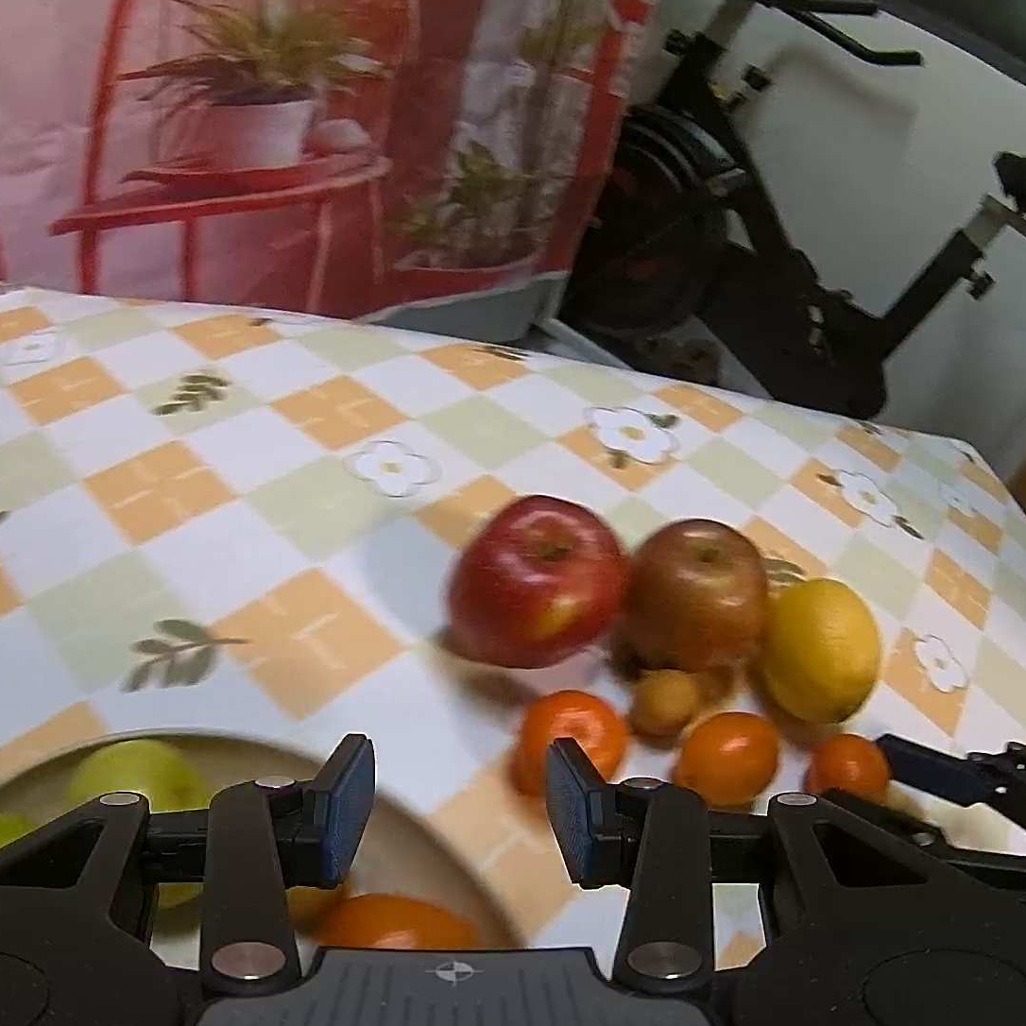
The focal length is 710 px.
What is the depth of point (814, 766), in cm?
25.6
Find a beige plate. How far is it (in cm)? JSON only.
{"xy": [400, 857], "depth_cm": 20.2}
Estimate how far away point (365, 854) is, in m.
0.204
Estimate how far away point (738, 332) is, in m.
1.214
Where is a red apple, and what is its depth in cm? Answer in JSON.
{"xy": [536, 589], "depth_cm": 23.8}
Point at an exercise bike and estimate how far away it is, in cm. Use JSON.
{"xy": [661, 256], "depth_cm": 121.8}
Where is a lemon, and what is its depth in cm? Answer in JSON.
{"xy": [819, 661], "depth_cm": 25.8}
